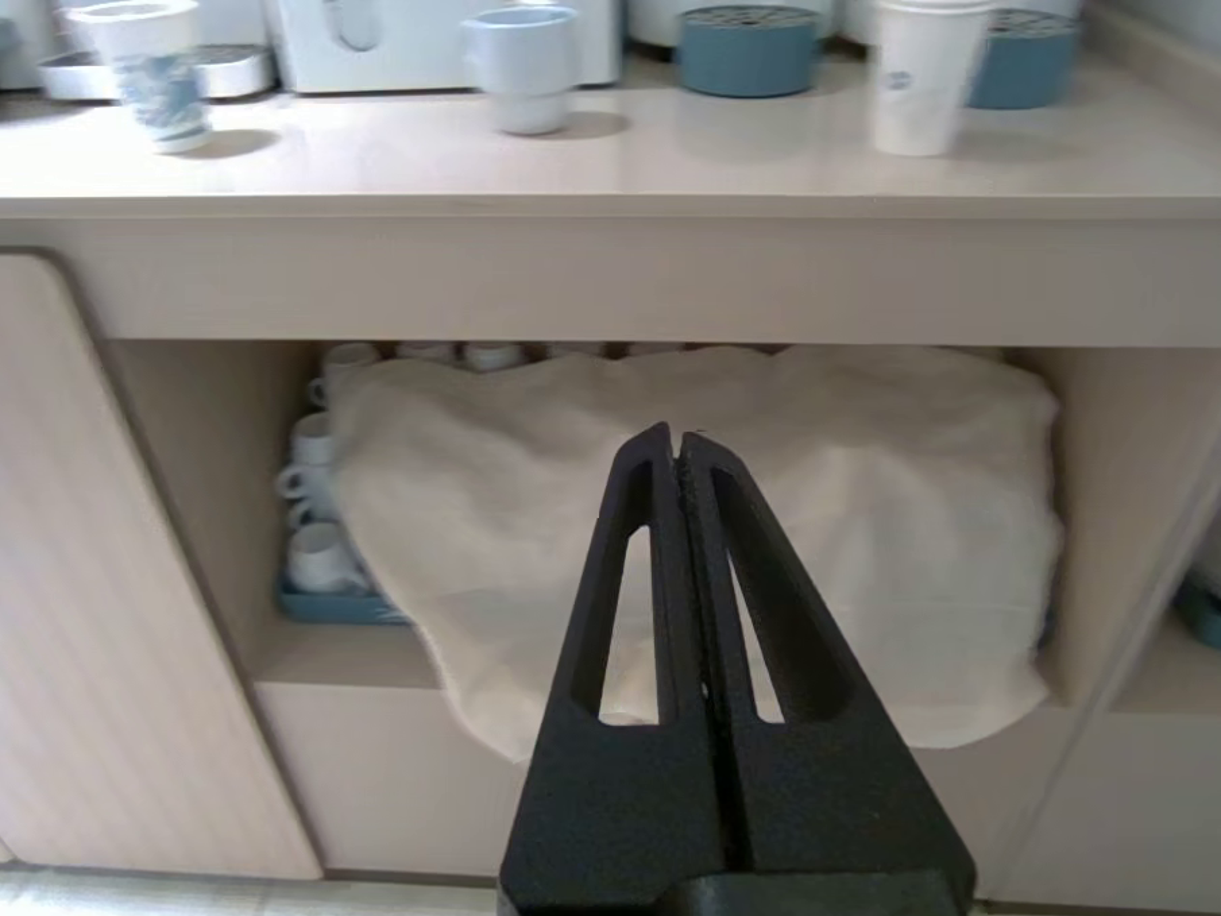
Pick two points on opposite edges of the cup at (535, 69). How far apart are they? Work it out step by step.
Actual size ≈ 7.6 cm
Edge pixels: (471, 72), (578, 68)
Size in pixels = √((578 − 471)² + (72 − 68)²) = 107 px
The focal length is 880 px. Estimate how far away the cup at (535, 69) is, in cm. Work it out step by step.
Distance = focal length × actual size / size in pixels = 880 × 7.6 / 107 = 62.5 cm
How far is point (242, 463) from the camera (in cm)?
85.3
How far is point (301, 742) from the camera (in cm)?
93.3
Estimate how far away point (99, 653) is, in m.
0.841
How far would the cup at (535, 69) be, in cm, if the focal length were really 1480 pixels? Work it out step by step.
Distance = focal length × actual size / size in pixels = 1480 × 7.6 / 107 = 105.1 cm
